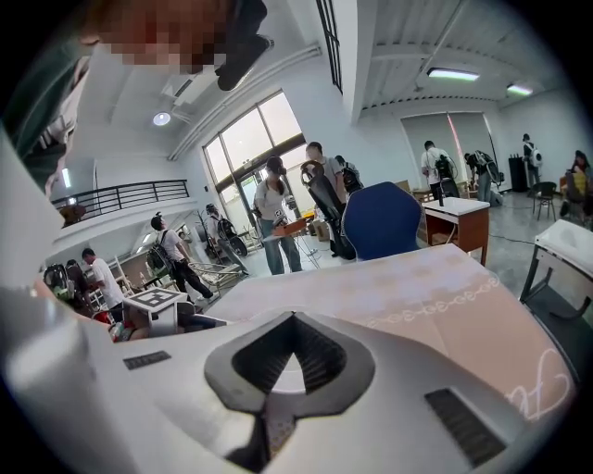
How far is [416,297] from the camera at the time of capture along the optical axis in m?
0.163

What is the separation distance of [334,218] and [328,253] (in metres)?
1.133

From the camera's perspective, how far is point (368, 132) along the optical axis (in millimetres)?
2479

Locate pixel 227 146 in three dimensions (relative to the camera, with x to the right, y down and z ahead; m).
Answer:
(-2.233, -3.129, 3.764)

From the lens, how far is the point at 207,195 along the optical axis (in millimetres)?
4219

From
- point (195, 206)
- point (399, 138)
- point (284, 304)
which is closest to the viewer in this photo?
point (284, 304)

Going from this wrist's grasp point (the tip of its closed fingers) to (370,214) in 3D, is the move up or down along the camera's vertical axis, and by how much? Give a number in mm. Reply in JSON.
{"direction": "up", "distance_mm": 213}

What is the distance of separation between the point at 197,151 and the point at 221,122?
134.8 centimetres

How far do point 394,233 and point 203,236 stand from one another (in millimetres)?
5371

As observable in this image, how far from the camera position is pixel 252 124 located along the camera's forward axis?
334.4 centimetres

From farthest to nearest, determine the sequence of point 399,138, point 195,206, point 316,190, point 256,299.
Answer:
point 195,206 > point 399,138 > point 316,190 > point 256,299

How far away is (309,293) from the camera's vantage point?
0.946ft

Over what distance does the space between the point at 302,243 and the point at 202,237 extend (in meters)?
3.723

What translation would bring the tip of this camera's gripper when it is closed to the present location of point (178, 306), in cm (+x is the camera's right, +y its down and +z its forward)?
(-11.9, 1.6, 1.0)

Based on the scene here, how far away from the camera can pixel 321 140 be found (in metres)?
2.875

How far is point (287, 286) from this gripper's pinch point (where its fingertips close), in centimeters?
24.5

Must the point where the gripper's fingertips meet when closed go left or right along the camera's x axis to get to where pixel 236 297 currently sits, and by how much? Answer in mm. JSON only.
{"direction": "left", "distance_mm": 163}

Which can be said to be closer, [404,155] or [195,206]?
[404,155]

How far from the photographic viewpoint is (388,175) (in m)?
2.675

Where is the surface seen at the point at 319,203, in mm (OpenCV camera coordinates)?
(211, -363, 1247)

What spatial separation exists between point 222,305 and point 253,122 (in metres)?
4.911

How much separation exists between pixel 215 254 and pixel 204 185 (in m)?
2.406

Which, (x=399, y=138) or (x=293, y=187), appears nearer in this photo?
(x=399, y=138)

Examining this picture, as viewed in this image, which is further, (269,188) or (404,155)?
(404,155)

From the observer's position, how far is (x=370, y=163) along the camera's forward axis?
2720mm

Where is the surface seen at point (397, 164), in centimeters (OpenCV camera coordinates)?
(230.5, -177.9, 251.7)

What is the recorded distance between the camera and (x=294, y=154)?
339.8 cm
